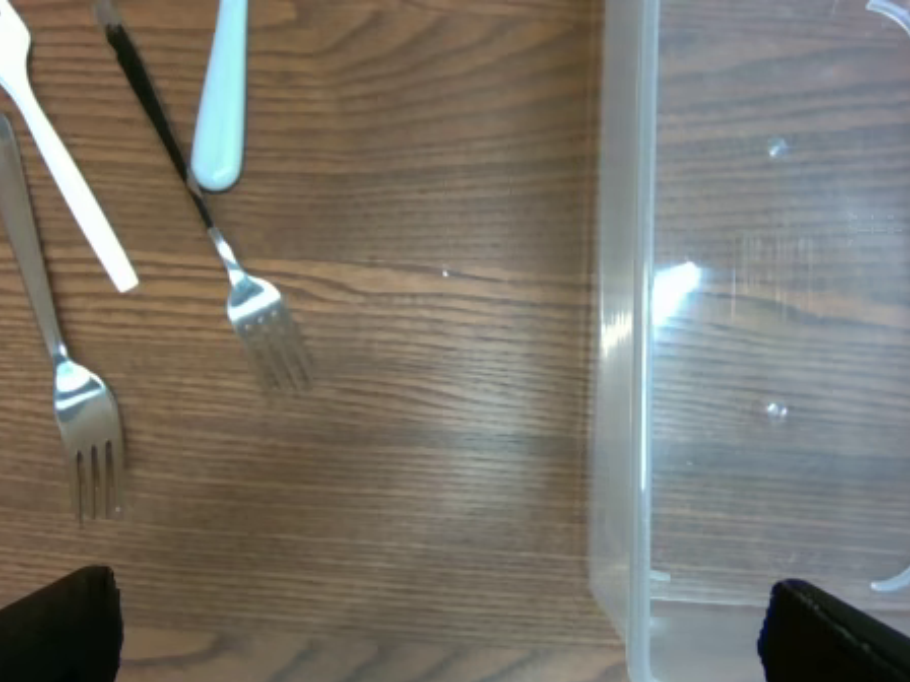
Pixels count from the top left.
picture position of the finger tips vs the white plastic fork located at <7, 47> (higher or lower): Lower
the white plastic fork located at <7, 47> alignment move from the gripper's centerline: Left 19.7 centimetres; up 7.2 centimetres
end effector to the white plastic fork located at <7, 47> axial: 25.6 centimetres
